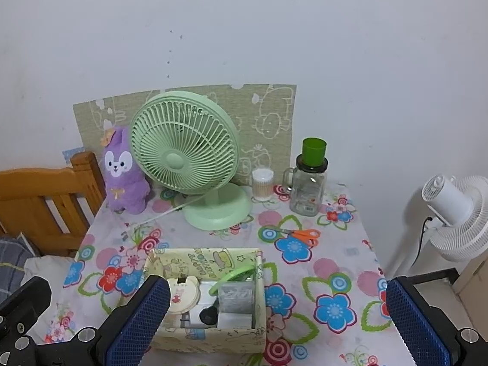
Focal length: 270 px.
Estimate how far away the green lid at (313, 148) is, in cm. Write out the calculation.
Physical size ≈ 6.4 cm
Edges: (312, 166), (315, 137)
Size in the image = sqrt((315 - 312)^2 + (166 - 137)^2) = 29 px
Depth = focal length * physical size / size in the image = 270 * 6.4 / 29 = 59.6 cm
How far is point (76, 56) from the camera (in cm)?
43.6
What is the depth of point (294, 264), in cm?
53.3
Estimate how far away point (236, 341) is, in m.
0.336
